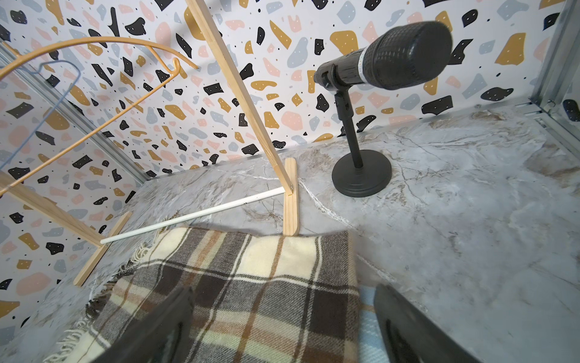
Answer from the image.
* **lateral and vertical fingertip move to the black microphone located at <405, 58>:** 0.09 metres right, 0.10 metres up
* **TCP to the brown plaid scarf along tool axis:** 0.12 metres
* **the brown plaid scarf left or right of hand:** left
* **forward distance from fingertips along the approach axis to the black microphone located at <405, 58>:** 0.11 metres
